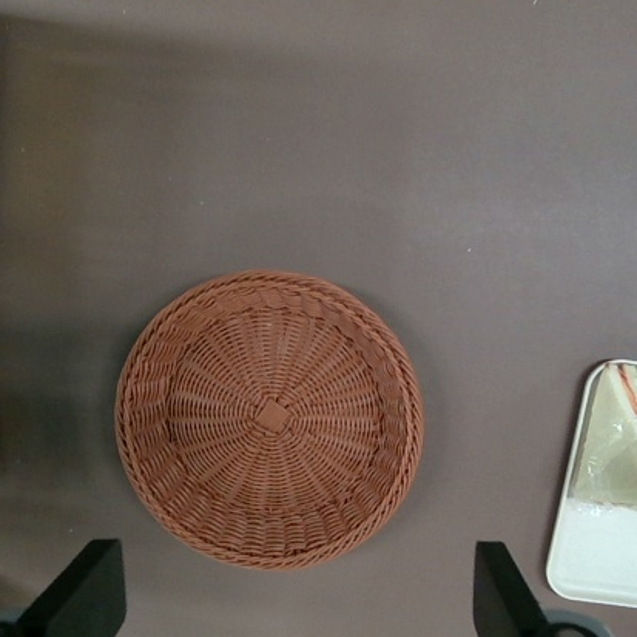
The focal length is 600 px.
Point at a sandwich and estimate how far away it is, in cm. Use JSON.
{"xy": [630, 466], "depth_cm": 62.1}
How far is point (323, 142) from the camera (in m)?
0.577
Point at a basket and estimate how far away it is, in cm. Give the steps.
Location: (270, 404)
Edge pixels: (116, 420), (423, 420)
Apparent size = 423 - 116 = 307 px
Actual size ≈ 29.4 cm
Distance = focal length * actual size / apparent size = 600 * 29.4 / 307 = 57.5 cm
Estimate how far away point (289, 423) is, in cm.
60.9
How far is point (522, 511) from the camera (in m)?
0.636
